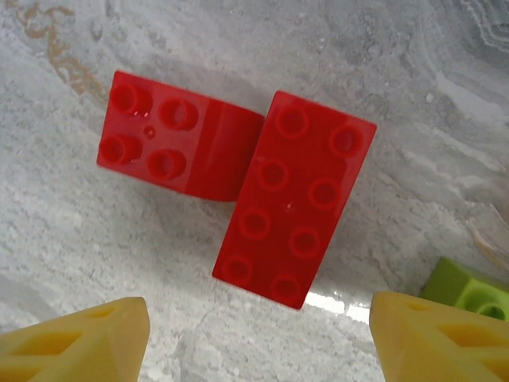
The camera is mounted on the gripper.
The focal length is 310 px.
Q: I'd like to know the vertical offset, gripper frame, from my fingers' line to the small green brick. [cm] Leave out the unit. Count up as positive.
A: 0.2
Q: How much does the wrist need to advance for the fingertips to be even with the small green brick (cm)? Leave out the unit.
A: 0.7
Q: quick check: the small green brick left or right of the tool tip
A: right
